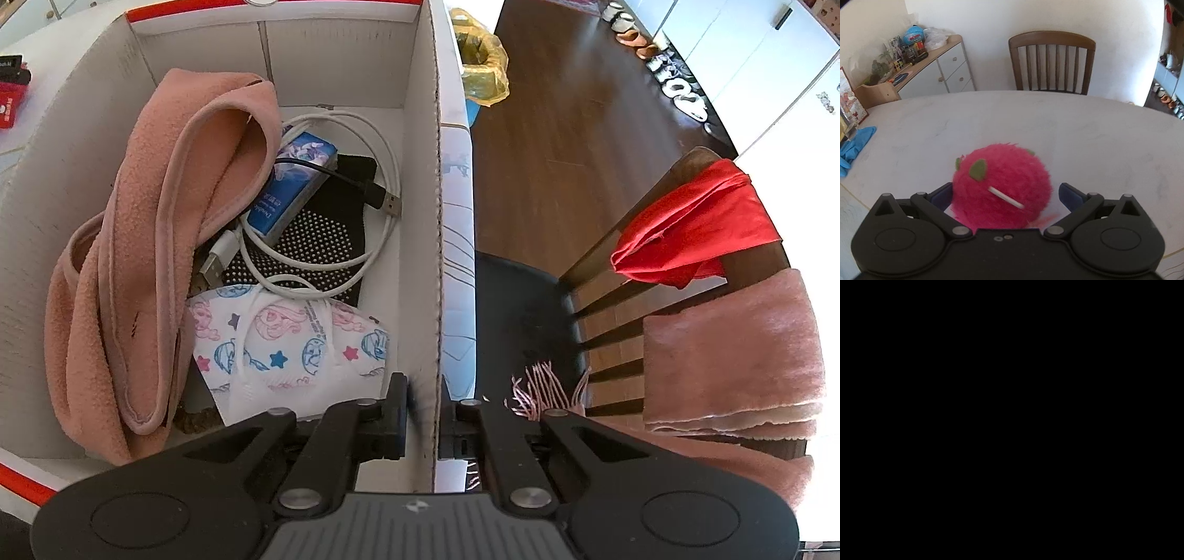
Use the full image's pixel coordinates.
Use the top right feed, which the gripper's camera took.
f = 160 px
The cluttered sideboard at (926, 64) lies at roughly 54.3 cm from the camera.
From the camera's viewpoint, the farther of the wooden chair at (1052, 38) and point (1100, 134) is the wooden chair at (1052, 38).
Looking through the camera, point (1124, 174) is about 17.4 cm away.
Between point (929, 30) and point (1067, 127), the greater distance from the camera belongs to point (929, 30).
Comparing point (1067, 138) with point (973, 129), the nearer to the camera is point (1067, 138).
The distance from point (929, 30) to the cluttered sideboard at (926, 64) is 40.9 cm.
